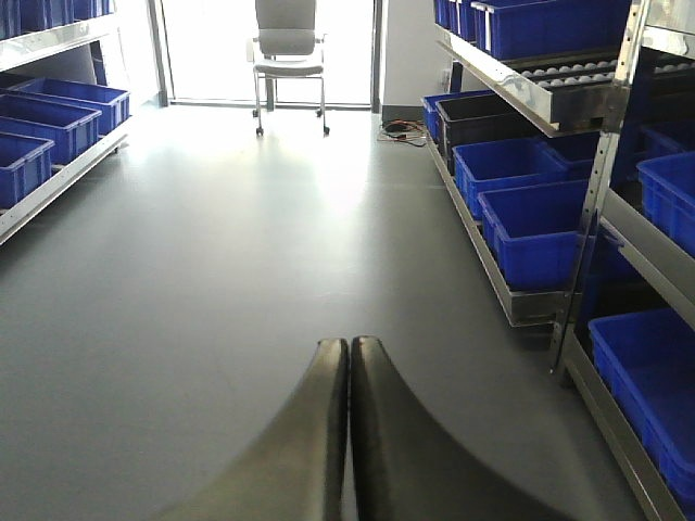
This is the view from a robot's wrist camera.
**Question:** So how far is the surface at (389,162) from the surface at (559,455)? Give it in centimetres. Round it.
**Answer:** 219 cm

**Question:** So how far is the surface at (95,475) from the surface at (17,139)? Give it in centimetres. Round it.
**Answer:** 156 cm

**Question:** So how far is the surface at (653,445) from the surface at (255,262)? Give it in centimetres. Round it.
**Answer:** 147 cm

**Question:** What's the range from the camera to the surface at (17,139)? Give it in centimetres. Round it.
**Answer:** 218 cm

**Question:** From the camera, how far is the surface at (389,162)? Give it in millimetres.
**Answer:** 3220 mm

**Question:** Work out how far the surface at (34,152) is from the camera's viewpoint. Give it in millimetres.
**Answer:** 2076 mm

